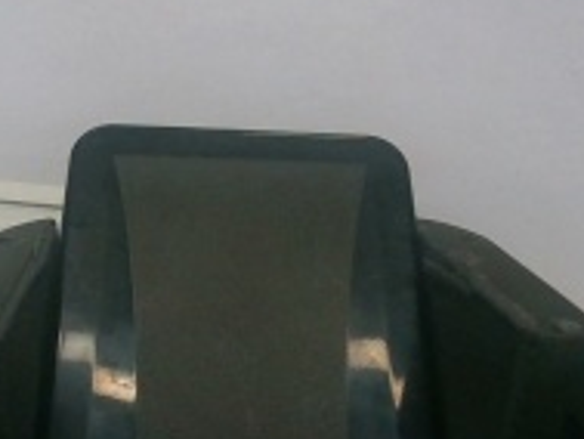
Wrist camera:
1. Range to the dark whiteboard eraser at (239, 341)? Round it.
The dark whiteboard eraser at (239, 341) lies at roughly 0.08 meters from the camera.
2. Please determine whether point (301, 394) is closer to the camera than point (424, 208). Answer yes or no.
Yes
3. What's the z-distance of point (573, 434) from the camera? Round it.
Along the camera's viewing axis, point (573, 434) is 0.07 meters out.
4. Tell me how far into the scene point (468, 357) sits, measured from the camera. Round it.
The depth at point (468, 357) is 0.08 meters.
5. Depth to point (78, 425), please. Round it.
Measured from the camera, point (78, 425) is 0.07 meters away.
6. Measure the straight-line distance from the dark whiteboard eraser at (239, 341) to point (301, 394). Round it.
Straight-line distance, the dark whiteboard eraser at (239, 341) to point (301, 394): 0.01 meters.
